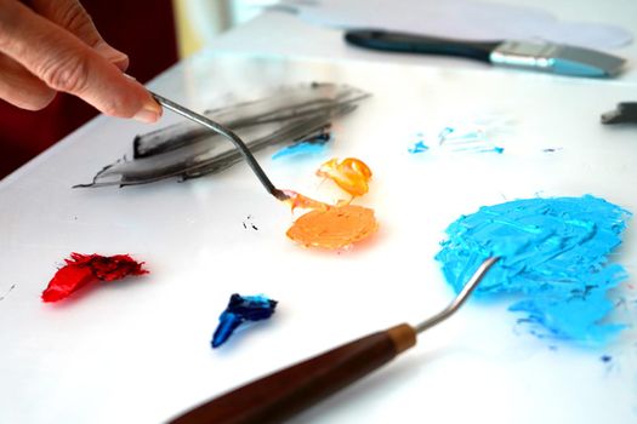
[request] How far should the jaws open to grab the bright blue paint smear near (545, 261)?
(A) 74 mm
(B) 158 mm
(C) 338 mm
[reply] A
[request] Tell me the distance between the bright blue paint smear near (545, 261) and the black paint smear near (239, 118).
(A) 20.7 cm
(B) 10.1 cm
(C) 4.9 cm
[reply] A
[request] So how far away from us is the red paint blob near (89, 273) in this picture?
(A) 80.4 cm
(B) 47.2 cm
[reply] B
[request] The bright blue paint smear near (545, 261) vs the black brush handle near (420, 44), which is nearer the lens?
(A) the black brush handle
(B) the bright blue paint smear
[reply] B
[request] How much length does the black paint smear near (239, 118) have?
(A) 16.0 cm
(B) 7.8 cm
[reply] A
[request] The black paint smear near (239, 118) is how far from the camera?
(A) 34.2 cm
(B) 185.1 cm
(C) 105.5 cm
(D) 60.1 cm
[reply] D
